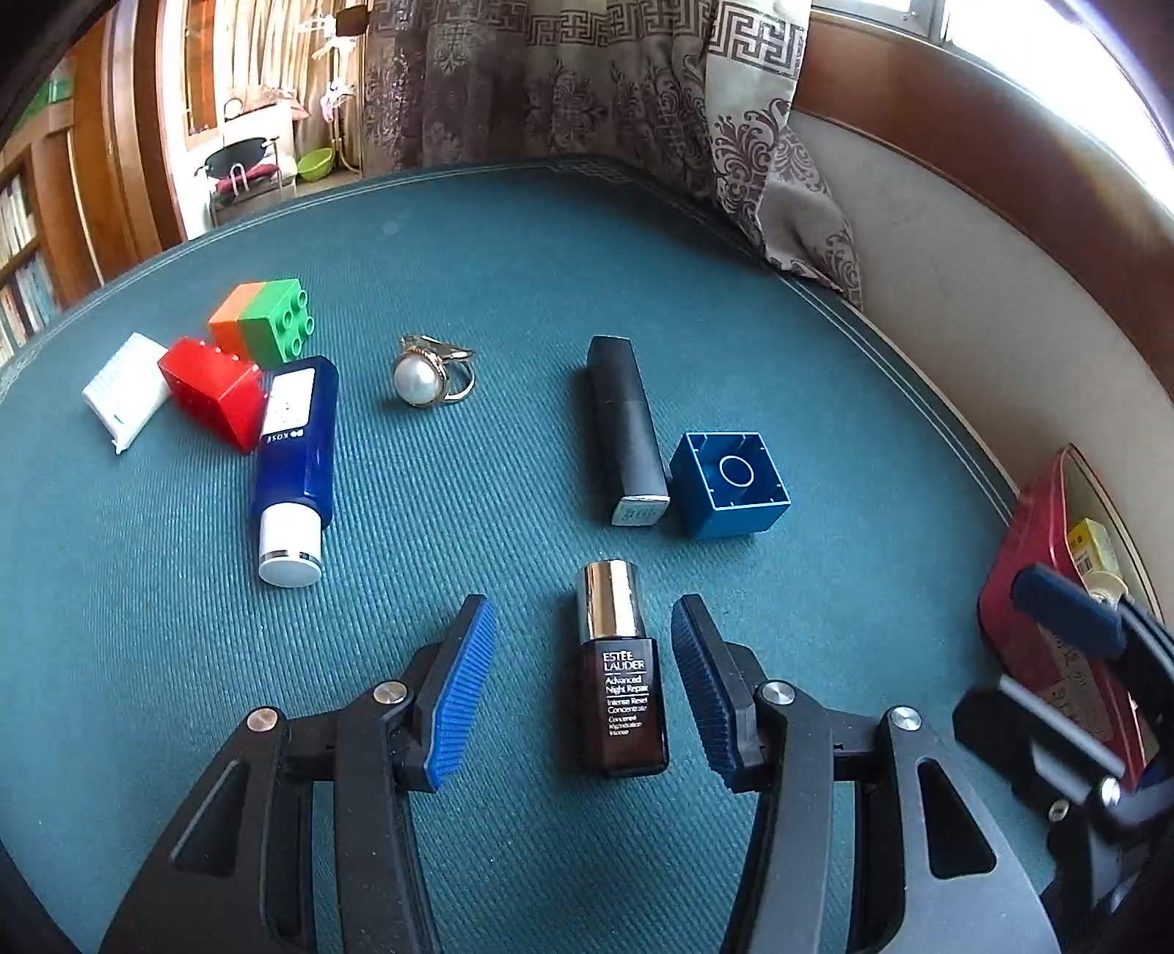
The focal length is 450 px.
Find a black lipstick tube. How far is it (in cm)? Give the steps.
Location: (628, 425)
Edge pixels: (595, 437), (653, 424)
Apparent span = sqrt((653 - 595)^2 + (437 - 424)^2) = 59 px
Real span ≈ 2.1 cm
Distance = focal length * real span / apparent span = 450 * 2.1 / 59 = 16.0 cm
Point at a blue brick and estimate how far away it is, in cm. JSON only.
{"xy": [731, 484], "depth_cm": 14.0}
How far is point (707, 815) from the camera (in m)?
0.098
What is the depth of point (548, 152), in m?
0.445
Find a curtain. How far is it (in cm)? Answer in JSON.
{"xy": [771, 147], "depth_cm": 21.5}
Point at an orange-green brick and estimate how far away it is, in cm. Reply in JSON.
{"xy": [265, 319], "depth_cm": 14.6}
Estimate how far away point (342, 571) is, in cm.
12.6
